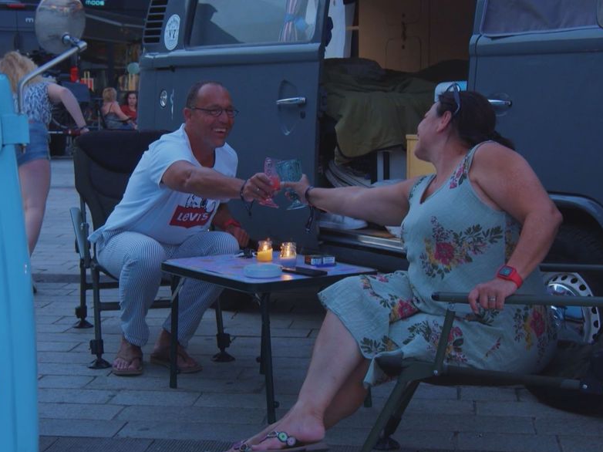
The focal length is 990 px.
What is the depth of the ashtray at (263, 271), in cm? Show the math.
Endpoints: (244, 270), (282, 271)
True size ~ 15.6 cm
Size in pixels = sqrt((282 - 244)**2 + (271 - 270)**2) = 38 px
Depth = focal length * true size / size in pixels = 990 * 15.6 / 38 = 406.4 cm
